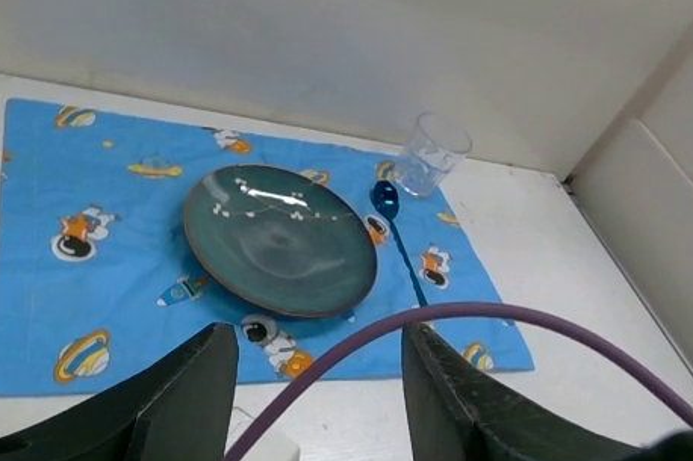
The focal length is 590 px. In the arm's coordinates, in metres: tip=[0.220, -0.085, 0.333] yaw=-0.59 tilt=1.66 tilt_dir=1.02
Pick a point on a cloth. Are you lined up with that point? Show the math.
Cloth: at (100, 289)
Going straight down, the gripper lands: below the image
Gap right in the image ≈ -0.088 m
Gap up in the image ≈ 0.259 m
Image right, in the arm's axes = (cos(yaw), sin(yaw)) = (cos(-0.59), sin(-0.59)) = (0.831, -0.556)
Image up, in the arm's axes = (-sin(yaw), cos(yaw)) = (0.556, 0.831)
Move = gap right × image right + gap up × image up = -0.088 × (0.831, -0.556) + 0.259 × (0.556, 0.831) = (0.071, 0.264) m
New position = tip + move = (0.220, -0.085) + (0.071, 0.264) = (0.291, 0.179) m
Distance to move = √(0.071² + 0.264²) = 0.273 m
Lined up (within 0.02 m)? 0.273 ≥ 0.02, so no
